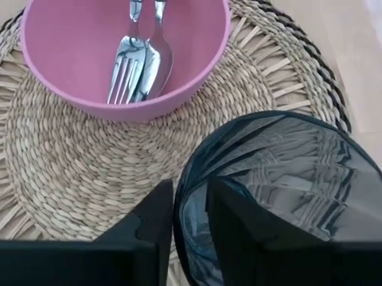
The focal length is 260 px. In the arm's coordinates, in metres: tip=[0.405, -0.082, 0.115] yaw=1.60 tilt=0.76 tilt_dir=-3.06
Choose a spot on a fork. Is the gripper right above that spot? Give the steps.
Fork: pixel (123, 64)
Going straight down, the gripper lands at: (182, 218)
Error right in the picture ≈ -0.049 m
Error up in the picture ≈ 0.131 m
Picture right, in the arm's axes = (cos(yaw), sin(yaw)) = (cos(1.60), sin(1.60)) = (-0.029, 1.000)
Picture up, in the arm's axes = (-sin(yaw), cos(yaw)) = (-1.000, -0.029)
Move = error right × picture right + error up × picture up = -0.049 × (-0.029, 1.000) + 0.131 × (-1.000, -0.029) = (-0.130, -0.053) m
Target = tip + move = (0.405, -0.082) + (-0.130, -0.053) = (0.275, -0.135) m
Length of the move = √((-0.130)² + (-0.053)²) = 0.140 m
Lined up (within 0.02 m)? 0.140 ≥ 0.02, so no
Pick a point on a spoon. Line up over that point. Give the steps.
Spoon: pixel (157, 59)
Going straight down, the gripper lands at: (182, 218)
Error right in the picture ≈ -0.018 m
Error up in the picture ≈ 0.130 m
Picture right, in the arm's axes = (cos(yaw), sin(yaw)) = (cos(1.60), sin(1.60)) = (-0.029, 1.000)
Picture up, in the arm's axes = (-sin(yaw), cos(yaw)) = (-1.000, -0.029)
Move = error right × picture right + error up × picture up = -0.018 × (-0.029, 1.000) + 0.130 × (-1.000, -0.029) = (-0.129, -0.022) m
Target = tip + move = (0.405, -0.082) + (-0.129, -0.022) = (0.276, -0.104) m
Length of the move = √((-0.129)² + (-0.022)²) = 0.131 m
Lined up already (within 0.02 m)? 0.131 ≥ 0.02, so no
